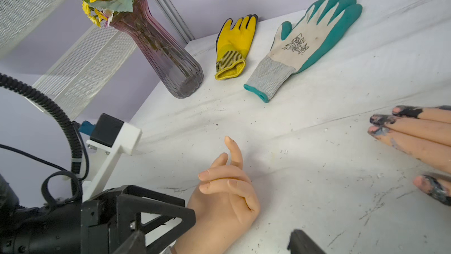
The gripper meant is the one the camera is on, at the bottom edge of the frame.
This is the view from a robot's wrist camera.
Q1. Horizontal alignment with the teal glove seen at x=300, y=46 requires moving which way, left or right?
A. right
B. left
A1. A

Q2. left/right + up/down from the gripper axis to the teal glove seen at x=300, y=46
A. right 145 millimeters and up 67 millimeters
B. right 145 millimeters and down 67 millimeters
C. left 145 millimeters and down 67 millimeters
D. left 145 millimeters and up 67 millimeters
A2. A

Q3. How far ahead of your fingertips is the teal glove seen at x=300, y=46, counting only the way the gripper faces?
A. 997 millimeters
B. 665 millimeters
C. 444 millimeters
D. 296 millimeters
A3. D

